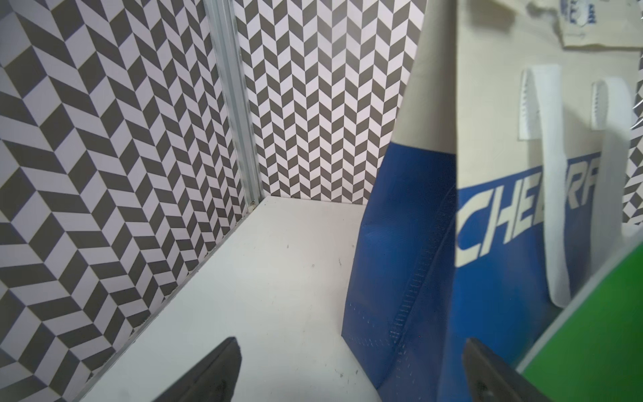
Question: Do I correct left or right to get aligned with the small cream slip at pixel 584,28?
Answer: Right.

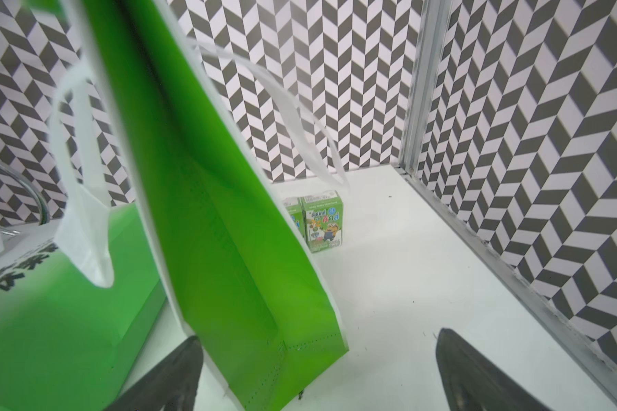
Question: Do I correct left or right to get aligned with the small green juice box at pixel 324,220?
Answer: Right.

